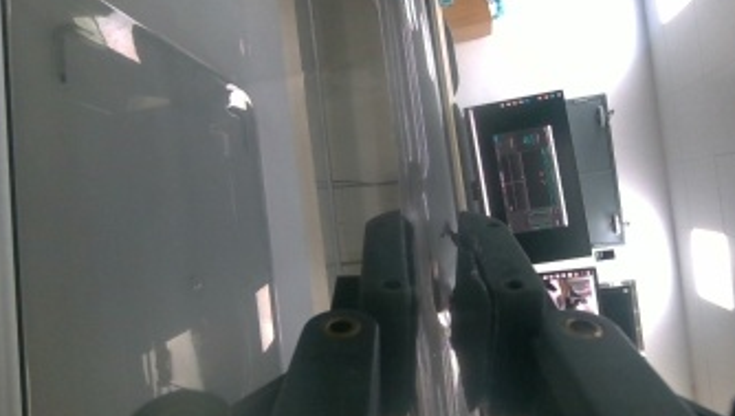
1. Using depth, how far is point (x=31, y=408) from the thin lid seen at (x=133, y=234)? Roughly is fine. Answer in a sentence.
The real-world distance between point (x=31, y=408) and the thin lid seen at (x=133, y=234) is approximately 7 cm.
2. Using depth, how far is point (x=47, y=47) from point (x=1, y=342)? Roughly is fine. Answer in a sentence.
The real-world distance between point (x=47, y=47) and point (x=1, y=342) is approximately 10 cm.
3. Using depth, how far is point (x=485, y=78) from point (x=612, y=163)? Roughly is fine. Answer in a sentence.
The real-world distance between point (x=485, y=78) and point (x=612, y=163) is approximately 128 cm.
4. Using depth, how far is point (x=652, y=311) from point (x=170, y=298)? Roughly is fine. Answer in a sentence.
The real-world distance between point (x=652, y=311) and point (x=170, y=298) is approximately 441 cm.
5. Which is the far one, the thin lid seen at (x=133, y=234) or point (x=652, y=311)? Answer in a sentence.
Of the thin lid seen at (x=133, y=234) and point (x=652, y=311), the more remote from the camera is point (x=652, y=311).
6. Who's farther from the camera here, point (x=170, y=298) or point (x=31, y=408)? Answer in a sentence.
Between point (x=170, y=298) and point (x=31, y=408), the more distant from the lens is point (x=170, y=298).
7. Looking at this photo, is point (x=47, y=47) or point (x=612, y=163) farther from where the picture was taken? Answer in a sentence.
Of point (x=47, y=47) and point (x=612, y=163), the camera is farther from point (x=612, y=163).
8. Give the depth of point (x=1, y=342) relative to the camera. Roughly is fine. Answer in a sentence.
The z-distance from the camera to point (x=1, y=342) is 13 cm.
